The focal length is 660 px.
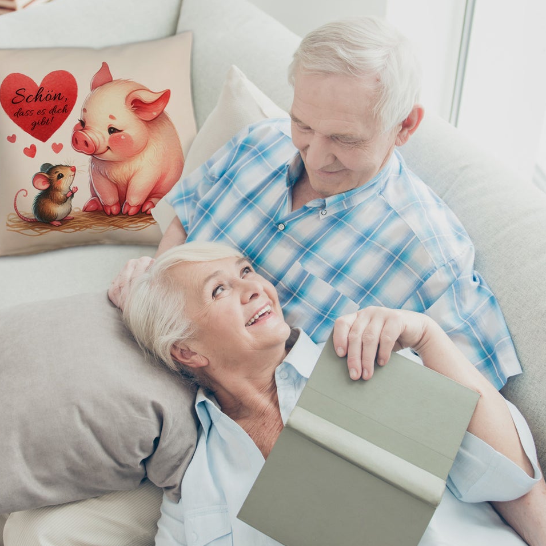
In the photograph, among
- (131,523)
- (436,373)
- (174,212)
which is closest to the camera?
(436,373)

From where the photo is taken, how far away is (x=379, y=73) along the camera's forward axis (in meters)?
1.05

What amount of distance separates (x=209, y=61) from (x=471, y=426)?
123 centimetres

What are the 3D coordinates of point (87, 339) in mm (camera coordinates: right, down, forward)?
(-315, 112, 1122)

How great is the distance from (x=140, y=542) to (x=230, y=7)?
1413 millimetres

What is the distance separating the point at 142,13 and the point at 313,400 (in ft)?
4.65

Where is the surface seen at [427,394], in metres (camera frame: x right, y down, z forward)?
(0.21, 0.17, 0.92)

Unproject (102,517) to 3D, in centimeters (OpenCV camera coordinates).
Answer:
(-28, 40, 111)

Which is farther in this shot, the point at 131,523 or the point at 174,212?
the point at 174,212

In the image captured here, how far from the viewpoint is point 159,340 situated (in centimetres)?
110

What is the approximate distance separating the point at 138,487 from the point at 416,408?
0.53 metres

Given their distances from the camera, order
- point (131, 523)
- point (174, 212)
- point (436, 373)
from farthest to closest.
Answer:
point (174, 212)
point (131, 523)
point (436, 373)

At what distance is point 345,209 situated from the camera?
48.4 inches

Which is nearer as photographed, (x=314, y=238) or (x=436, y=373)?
(x=436, y=373)

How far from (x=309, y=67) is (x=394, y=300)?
17.2 inches

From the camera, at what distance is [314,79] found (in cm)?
108

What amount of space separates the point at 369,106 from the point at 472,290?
363 mm

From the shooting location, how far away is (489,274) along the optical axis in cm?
119

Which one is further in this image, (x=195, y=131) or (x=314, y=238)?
(x=195, y=131)

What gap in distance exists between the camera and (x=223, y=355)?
1.08 meters

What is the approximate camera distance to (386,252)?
3.95 ft

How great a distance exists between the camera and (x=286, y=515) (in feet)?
2.93

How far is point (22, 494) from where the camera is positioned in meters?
1.03
